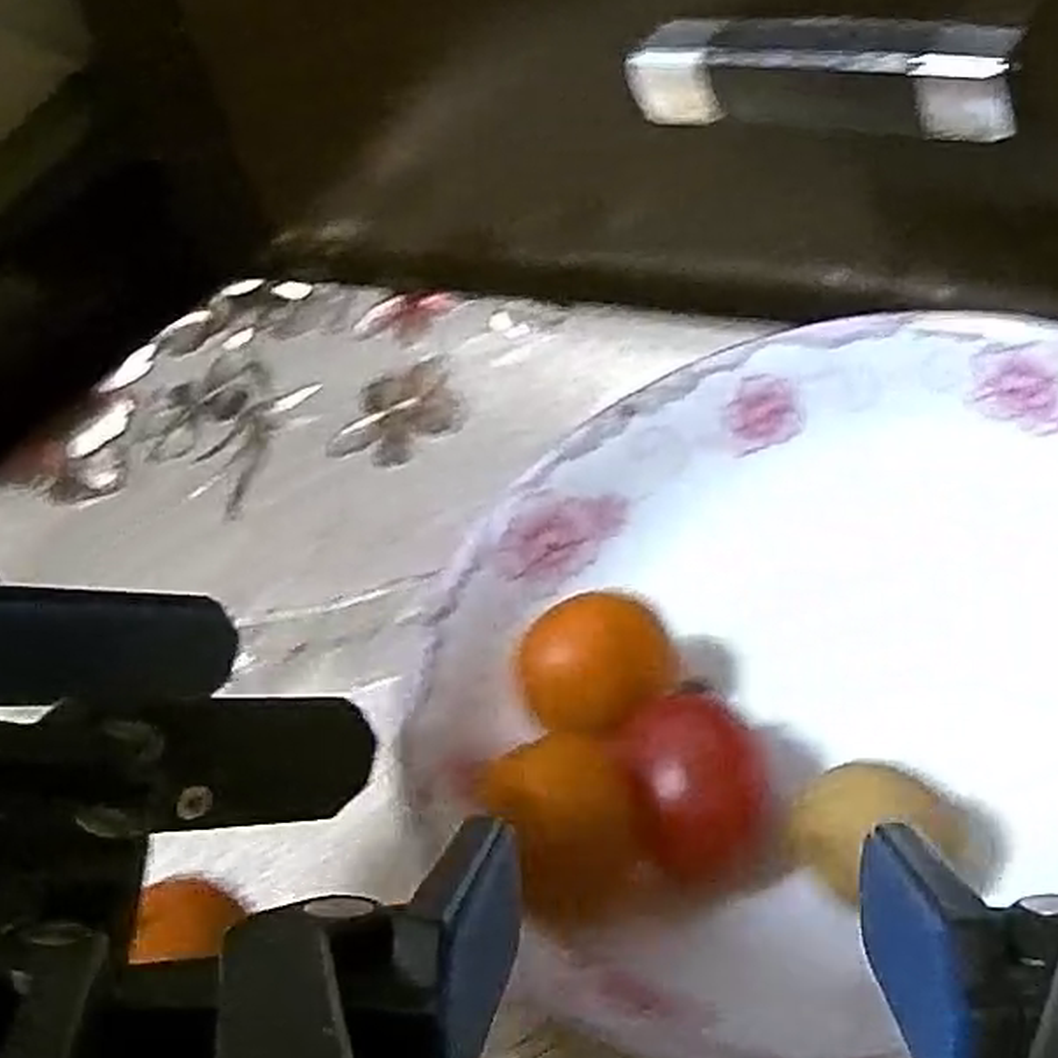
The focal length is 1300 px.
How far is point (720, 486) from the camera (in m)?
0.300
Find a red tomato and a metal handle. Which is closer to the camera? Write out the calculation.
Red tomato: at (692, 758), depth ≈ 22.6 cm
Metal handle: at (886, 78), depth ≈ 26.4 cm
Comparison: 22.6 < 26.4
Answer: red tomato
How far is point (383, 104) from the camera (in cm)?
36.3
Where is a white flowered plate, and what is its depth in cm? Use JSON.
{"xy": [974, 553], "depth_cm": 27.5}
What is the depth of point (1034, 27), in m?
0.258
